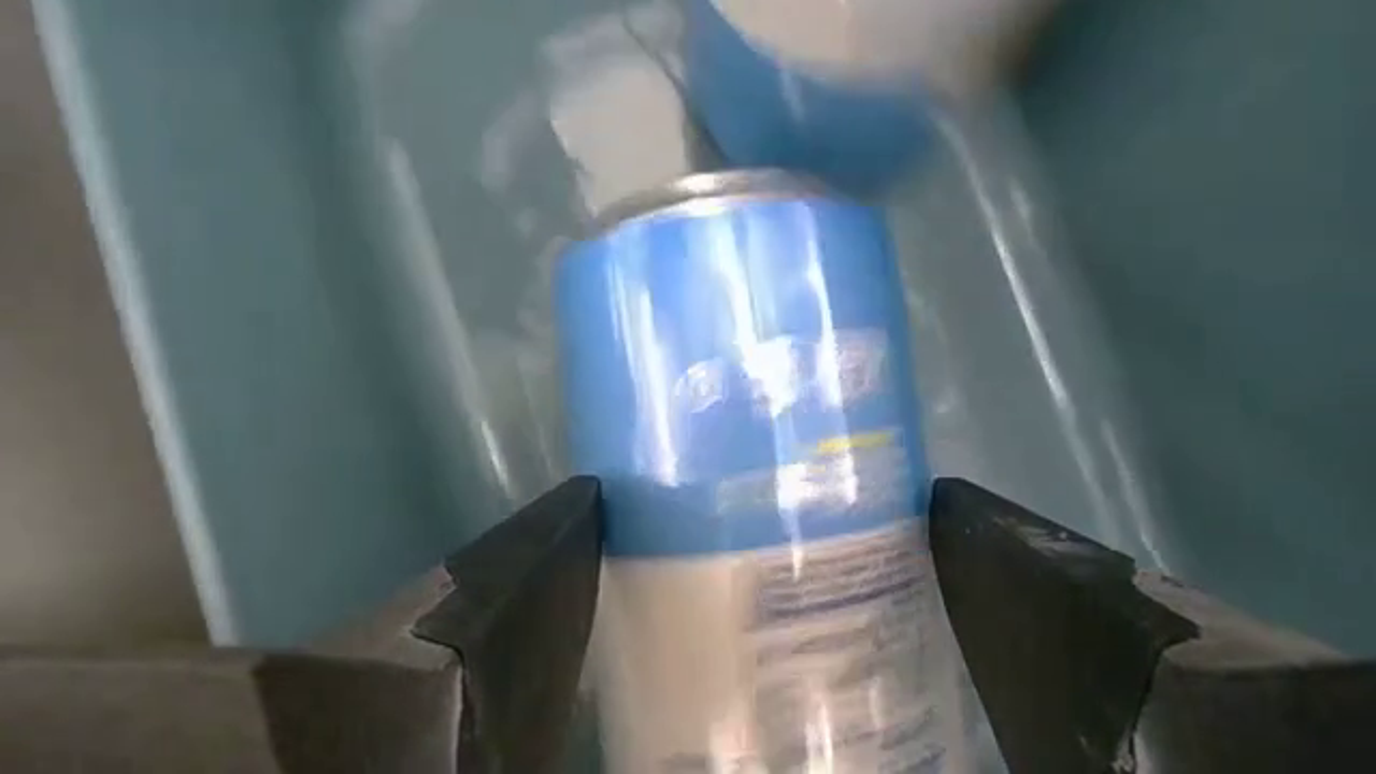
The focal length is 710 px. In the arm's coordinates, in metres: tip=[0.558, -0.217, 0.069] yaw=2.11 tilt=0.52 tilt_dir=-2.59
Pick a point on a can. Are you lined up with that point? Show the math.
Can: pixel (738, 357)
Where the gripper would land: (765, 508)
Offset right in the picture ≈ -0.004 m
Offset up in the picture ≈ 0.022 m
Picture right, in the arm's axes = (cos(yaw), sin(yaw)) = (cos(2.11), sin(2.11)) = (-0.513, 0.858)
Picture up, in the arm's axes = (-sin(yaw), cos(yaw)) = (-0.858, -0.513)
Move = offset right × picture right + offset up × picture up = -0.004 × (-0.513, 0.858) + 0.022 × (-0.858, -0.513) = (-0.017, -0.015) m
Target = tip + move = (0.558, -0.217) + (-0.017, -0.015) = (0.541, -0.232) m
Length of the move = √((-0.017)² + (-0.015)²) = 0.023 m
Lined up (within 0.02 m)? 0.023 ≥ 0.02, so no
